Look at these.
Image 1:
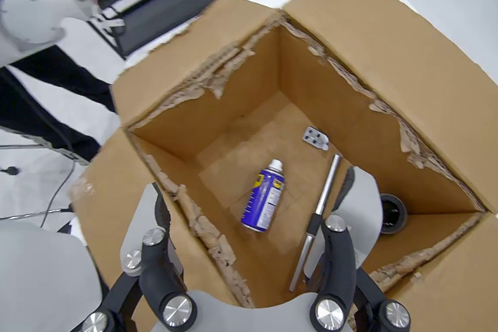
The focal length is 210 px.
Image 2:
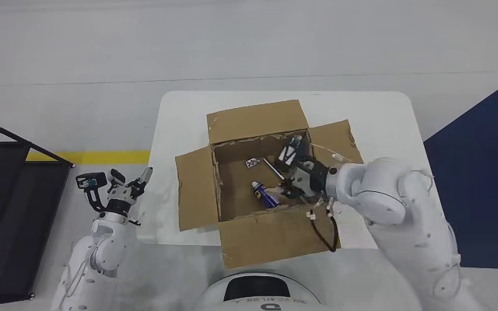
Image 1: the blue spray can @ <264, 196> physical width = 4.3 cm
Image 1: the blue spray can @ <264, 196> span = 11.5 cm
